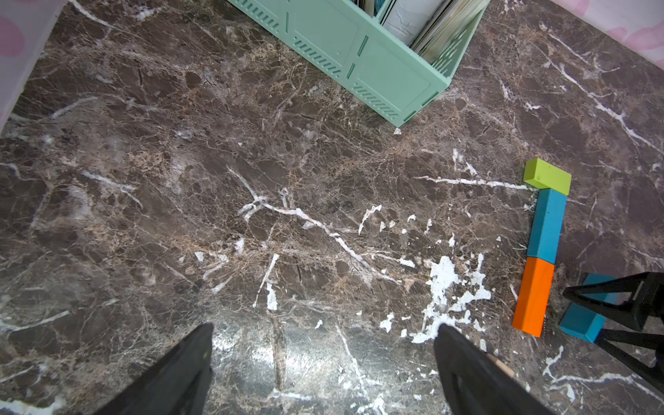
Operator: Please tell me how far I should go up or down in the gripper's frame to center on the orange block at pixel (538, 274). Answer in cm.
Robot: down 11.7 centimeters
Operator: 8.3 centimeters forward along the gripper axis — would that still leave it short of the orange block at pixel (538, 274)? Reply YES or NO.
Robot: YES
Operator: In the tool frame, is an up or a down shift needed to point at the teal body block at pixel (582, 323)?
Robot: down
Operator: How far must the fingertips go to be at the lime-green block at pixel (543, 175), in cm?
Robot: 37.5 centimeters
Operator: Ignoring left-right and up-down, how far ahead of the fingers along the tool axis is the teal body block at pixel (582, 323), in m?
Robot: 0.126 meters
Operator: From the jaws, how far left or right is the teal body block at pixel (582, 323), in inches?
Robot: right 12.1 inches
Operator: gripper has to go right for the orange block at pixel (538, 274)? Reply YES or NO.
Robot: YES
